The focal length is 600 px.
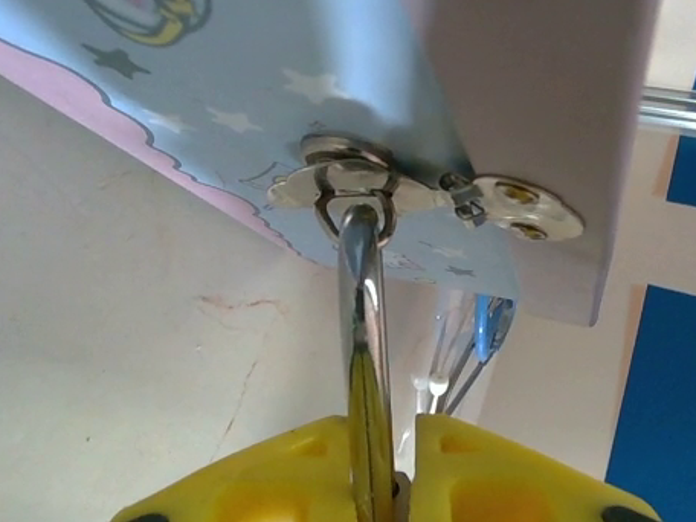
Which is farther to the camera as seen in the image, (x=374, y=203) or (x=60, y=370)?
(x=60, y=370)

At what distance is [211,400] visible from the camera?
0.513ft

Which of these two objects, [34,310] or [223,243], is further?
[223,243]

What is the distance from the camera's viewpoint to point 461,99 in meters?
0.060

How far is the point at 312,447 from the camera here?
8.2 centimetres

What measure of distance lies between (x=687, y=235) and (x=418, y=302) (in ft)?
1.684

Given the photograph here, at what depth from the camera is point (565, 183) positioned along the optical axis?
71 mm

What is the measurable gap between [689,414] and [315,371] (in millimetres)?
539

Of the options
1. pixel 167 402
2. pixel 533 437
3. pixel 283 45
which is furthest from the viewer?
pixel 533 437

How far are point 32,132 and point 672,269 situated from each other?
2.308 feet

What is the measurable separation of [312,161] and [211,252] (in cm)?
6.6

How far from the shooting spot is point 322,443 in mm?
83

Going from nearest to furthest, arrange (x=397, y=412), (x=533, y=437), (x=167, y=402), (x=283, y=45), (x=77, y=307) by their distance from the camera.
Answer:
(x=283, y=45)
(x=77, y=307)
(x=167, y=402)
(x=397, y=412)
(x=533, y=437)

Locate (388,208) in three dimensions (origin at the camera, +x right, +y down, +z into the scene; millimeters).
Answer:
(6, -7, 82)

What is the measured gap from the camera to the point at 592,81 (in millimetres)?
53

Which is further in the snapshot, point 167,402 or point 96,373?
point 167,402

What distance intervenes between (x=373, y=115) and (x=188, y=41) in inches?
0.85

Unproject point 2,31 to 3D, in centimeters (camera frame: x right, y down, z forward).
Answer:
(-4.0, -2.7, 6.9)

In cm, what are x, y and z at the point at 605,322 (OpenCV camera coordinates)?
(28.4, 6.8, 65.4)

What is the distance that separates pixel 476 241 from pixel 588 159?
0.137ft

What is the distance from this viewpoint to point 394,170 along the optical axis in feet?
0.256

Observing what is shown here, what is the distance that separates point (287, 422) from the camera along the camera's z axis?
0.660 ft

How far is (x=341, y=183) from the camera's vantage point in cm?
8.2
